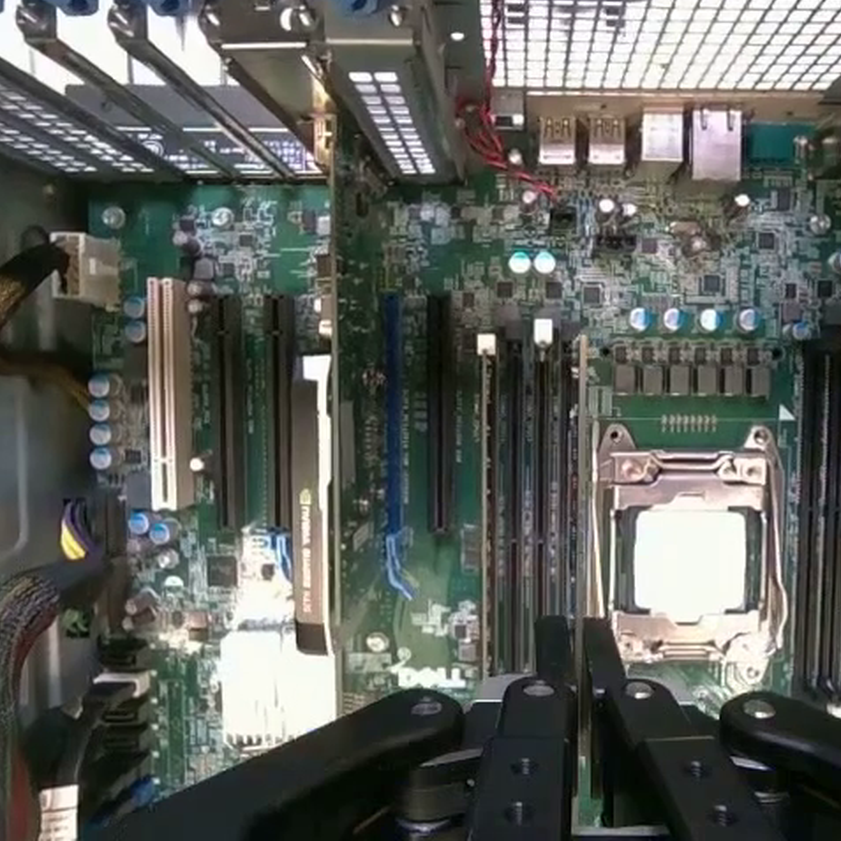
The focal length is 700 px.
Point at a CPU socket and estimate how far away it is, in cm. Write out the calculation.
Position in the image: (688, 540)
Edge pixels: (686, 660), (692, 450)
Span in pixels = sqrt((692 - 686)^2 + (660 - 450)^2) = 210 px
True span ≈ 8.2 cm
Depth = focal length * true span / span in pixels = 700 * 8.2 / 210 = 27.3 cm
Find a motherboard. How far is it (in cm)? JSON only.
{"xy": [409, 422], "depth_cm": 27.0}
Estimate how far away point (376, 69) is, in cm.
16.8
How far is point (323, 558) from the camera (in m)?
0.20
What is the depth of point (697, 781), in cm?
8.0
